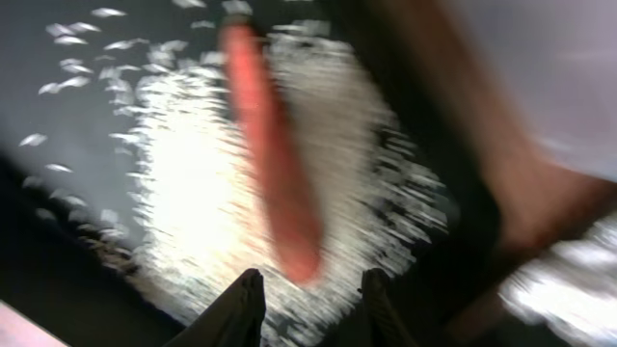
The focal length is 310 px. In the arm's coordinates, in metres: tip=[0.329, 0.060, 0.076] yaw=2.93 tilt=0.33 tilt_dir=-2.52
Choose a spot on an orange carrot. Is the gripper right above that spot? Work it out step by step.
Orange carrot: at (296, 227)
Spot straight below the gripper: (282, 221)
Gap right in the image ≈ 0.006 m
Gap up in the image ≈ -0.003 m
Image right, in the arm's axes = (cos(yaw), sin(yaw)) = (cos(2.93), sin(2.93)) = (-0.978, 0.210)
Image up, in the arm's axes = (-sin(yaw), cos(yaw)) = (-0.210, -0.978)
Move = gap right * image right + gap up * image up = 0.006 * (-0.978, 0.210) + (-0.003) * (-0.210, -0.978) = (-0.005, 0.004) m
Goal = tip + move = (0.329, 0.060) + (-0.005, 0.004) = (0.324, 0.064) m
Length of the move = sqrt((-0.005)^2 + 0.004^2) = 0.006 m
Lined up (within 0.02 m)? 0.006 < 0.02, so yes
